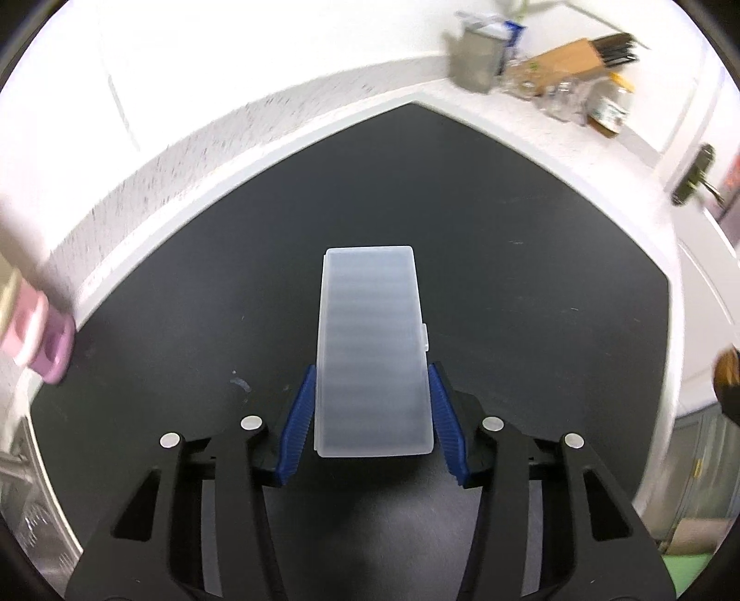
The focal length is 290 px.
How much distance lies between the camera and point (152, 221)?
0.723 ft

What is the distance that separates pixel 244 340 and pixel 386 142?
25.0 cm

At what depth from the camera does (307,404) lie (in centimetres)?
9.8

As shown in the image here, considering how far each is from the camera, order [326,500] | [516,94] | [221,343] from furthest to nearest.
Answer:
1. [516,94]
2. [221,343]
3. [326,500]

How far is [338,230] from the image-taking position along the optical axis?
0.214 metres

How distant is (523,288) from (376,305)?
0.128m

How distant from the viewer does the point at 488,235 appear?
219 mm

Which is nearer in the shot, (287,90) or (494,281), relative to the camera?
(494,281)

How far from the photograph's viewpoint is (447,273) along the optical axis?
19.9 centimetres

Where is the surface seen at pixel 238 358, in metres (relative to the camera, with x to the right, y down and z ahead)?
(-0.082, 0.037, 0.164)

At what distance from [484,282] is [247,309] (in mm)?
168

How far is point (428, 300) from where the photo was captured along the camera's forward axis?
188 mm

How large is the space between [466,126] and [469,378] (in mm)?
329

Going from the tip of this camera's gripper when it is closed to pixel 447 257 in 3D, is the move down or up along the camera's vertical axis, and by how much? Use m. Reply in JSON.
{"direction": "up", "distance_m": 0.066}

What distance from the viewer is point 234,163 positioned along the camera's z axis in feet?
0.853

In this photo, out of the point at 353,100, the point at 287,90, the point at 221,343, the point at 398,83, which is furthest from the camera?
the point at 398,83

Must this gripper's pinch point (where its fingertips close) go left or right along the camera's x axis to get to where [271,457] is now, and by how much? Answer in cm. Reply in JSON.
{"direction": "left", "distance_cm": 2.6}

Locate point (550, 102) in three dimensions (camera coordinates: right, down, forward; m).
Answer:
(0.358, -0.389, 0.373)

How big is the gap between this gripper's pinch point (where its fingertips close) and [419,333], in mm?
31

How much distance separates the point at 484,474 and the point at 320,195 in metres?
0.233

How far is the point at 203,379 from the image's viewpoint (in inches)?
6.12

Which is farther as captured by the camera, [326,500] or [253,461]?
[326,500]

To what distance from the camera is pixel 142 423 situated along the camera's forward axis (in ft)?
0.444

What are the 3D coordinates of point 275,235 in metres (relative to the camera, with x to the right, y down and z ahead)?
(-0.073, -0.050, 0.211)

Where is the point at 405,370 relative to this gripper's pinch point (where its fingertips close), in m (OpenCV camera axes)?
(0.017, -0.004, -0.008)

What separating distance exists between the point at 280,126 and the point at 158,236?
0.184 m
